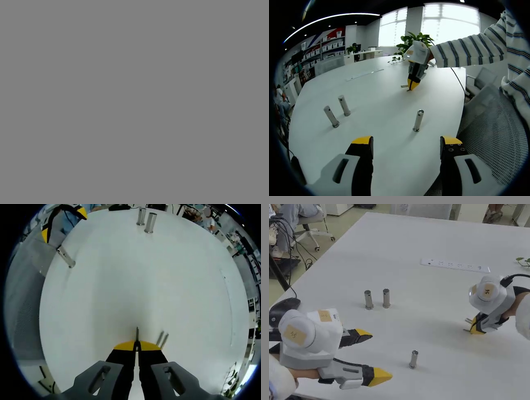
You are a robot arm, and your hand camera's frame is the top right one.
I need to know if pixel (x=402, y=82) is closer than 30 in to the camera.
=> Yes.
Work out how much farther pixel (x=421, y=76) lies from the camera than pixel (x=458, y=140) does. Tell me briefly.
=> Roughly 9.0 in.
what's the gap in depth from the lone pin at (x=418, y=120) to pixel (x=355, y=108)
Tell me briefly.
=> Looks like 2.6 in.
Answer this for the image: pixel (x=379, y=42) closer to the camera than pixel (x=390, y=168)?
=> No.
